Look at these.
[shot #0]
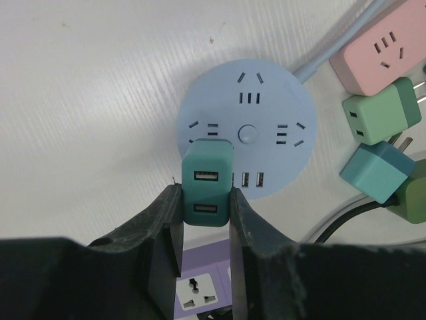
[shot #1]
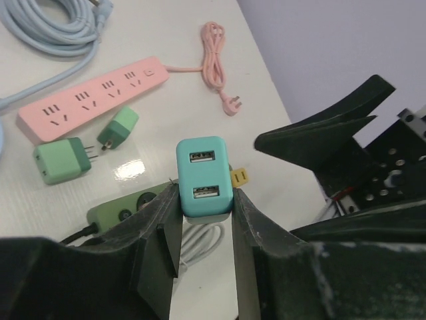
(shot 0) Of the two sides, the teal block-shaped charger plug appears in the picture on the right.
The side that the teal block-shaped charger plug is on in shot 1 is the left.
